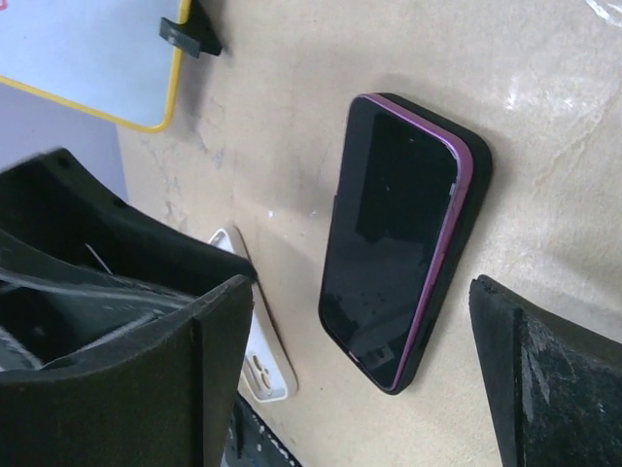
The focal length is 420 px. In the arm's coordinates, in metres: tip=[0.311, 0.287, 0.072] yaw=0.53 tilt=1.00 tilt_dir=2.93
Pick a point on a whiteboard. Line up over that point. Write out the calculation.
Whiteboard: pixel (81, 53)
Where the gripper would land: (443, 256)
Offset right in the picture: about -0.288 m
Offset up in the picture: about 0.102 m
Picture right, in the arm's axes = (cos(yaw), sin(yaw)) = (cos(0.53), sin(0.53)) = (0.863, 0.506)
Picture up, in the arm's axes = (-sin(yaw), cos(yaw)) = (-0.506, 0.863)
Move = offset right * picture right + offset up * picture up = -0.288 * (0.863, 0.506) + 0.102 * (-0.506, 0.863) = (-0.300, -0.058) m
Goal = tip + move = (0.311, 0.287) + (-0.300, -0.058) = (0.011, 0.229) m
Length of the move = sqrt((-0.300)^2 + (-0.058)^2) = 0.306 m
Lined up to begin with (within 0.02 m)? 0.306 >= 0.02, so no
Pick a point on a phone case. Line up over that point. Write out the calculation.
Phone case: pixel (456, 136)
Where the gripper would land: (443, 256)
Offset right in the picture: about 0.003 m
Offset up in the picture: about 0.049 m
Picture right, in the arm's axes = (cos(yaw), sin(yaw)) = (cos(0.53), sin(0.53)) = (0.863, 0.506)
Picture up, in the arm's axes = (-sin(yaw), cos(yaw)) = (-0.506, 0.863)
Move = offset right * picture right + offset up * picture up = 0.003 * (0.863, 0.506) + 0.049 * (-0.506, 0.863) = (-0.022, 0.044) m
Goal = tip + move = (0.311, 0.287) + (-0.022, 0.044) = (0.289, 0.331) m
Length of the move = sqrt((-0.022)^2 + 0.044^2) = 0.049 m
Lined up to begin with (within 0.02 m)? 0.049 >= 0.02, so no
